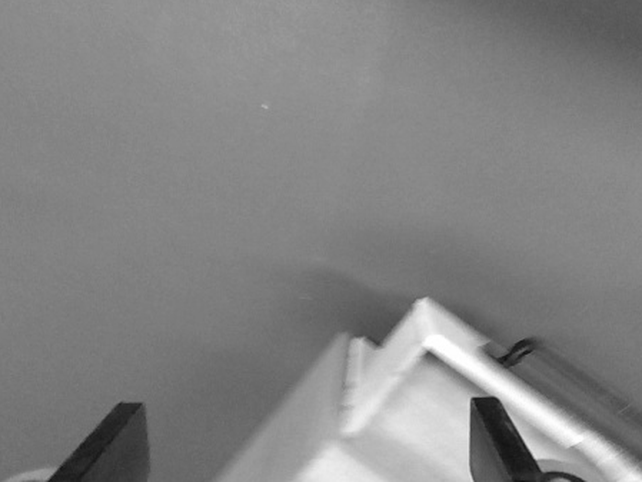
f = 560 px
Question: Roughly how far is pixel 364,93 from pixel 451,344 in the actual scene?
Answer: 10.5 inches

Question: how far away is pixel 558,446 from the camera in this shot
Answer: 18.7 inches

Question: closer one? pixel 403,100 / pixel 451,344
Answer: Pixel 451,344

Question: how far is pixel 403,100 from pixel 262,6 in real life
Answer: 6.5 inches

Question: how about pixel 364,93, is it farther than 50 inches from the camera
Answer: No

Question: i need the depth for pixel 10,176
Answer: 23.8 inches

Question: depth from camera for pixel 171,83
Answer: 22.2 inches

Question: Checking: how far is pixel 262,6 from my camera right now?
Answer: 21.1 inches

